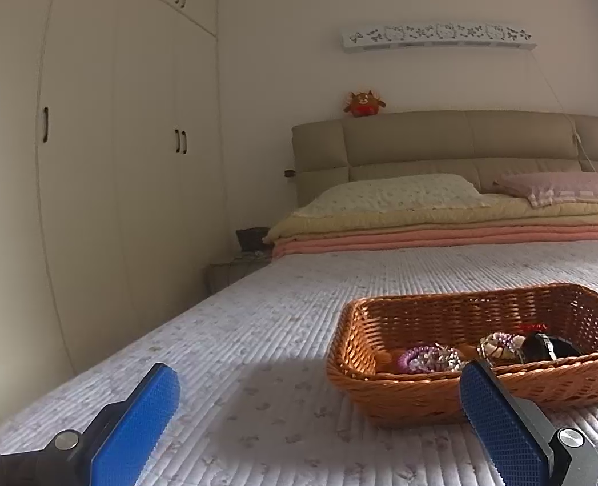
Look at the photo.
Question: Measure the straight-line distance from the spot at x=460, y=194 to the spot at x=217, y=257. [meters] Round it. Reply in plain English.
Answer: That's roughly 1.4 meters.

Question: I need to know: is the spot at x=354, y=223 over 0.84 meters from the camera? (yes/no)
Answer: Yes.

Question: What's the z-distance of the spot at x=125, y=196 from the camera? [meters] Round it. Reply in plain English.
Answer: The camera is 1.3 meters from the spot at x=125, y=196.

